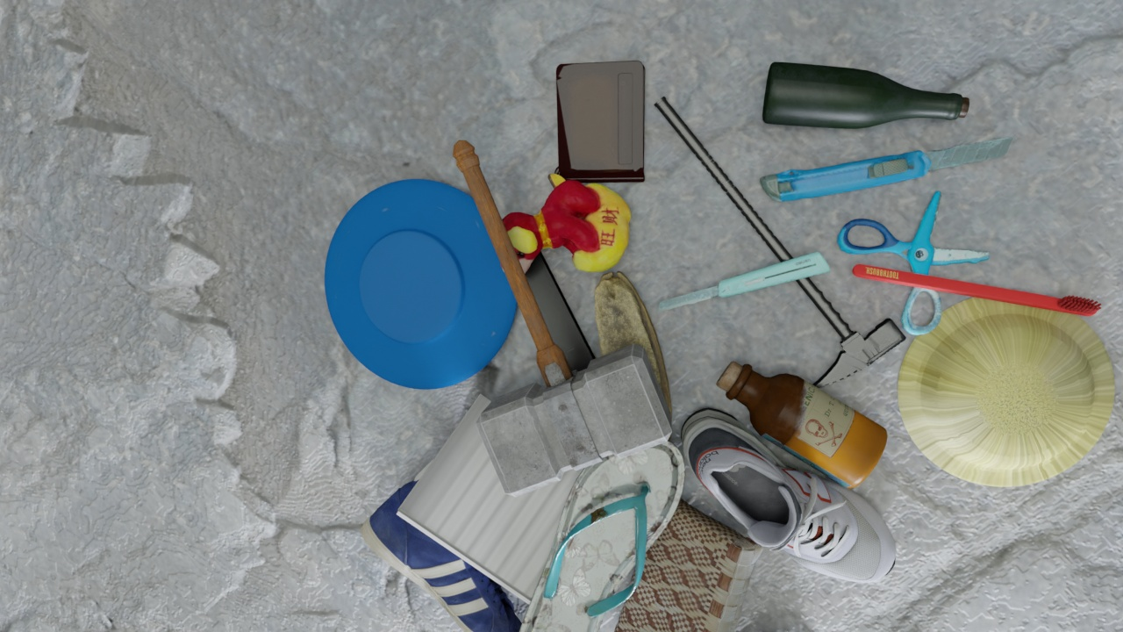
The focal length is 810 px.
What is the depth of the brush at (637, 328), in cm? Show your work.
Opposite edges: (620, 272), (669, 419)
Actual size parallel to the image plane ≈ 15.5 cm
Apparent size = √((669 − 620)² + (419 − 272)²) = 155 px
Depth = focal length × actual size / apparent size = 810 × 15.5 / 155 = 81.0 cm
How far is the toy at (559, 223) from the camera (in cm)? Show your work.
Opposite edges: (502, 220), (630, 220)
Actual size parallel to the image plane ≈ 12.6 cm
Apparent size = 630 − 502 = 128 px
Depth = focal length × actual size / apparent size = 810 × 12.6 / 128 = 79.7 cm
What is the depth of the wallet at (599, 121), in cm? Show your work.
Opposite edges: (599, 62), (599, 182)
Actual size parallel to the image plane ≈ 11.9 cm
Apparent size = 182 − 62 = 120 px
Depth = focal length × actual size / apparent size = 810 × 11.9 / 120 = 80.3 cm
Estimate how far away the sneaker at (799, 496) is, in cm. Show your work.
Opposite edges: (681, 436), (892, 568)
Actual size parallel to the image plane ≈ 23.1 cm
Apparent size = √((892 − 681)² + (568 − 436)²) = 249 px
Depth = focal length × actual size / apparent size = 810 × 23.1 / 249 = 75.1 cm
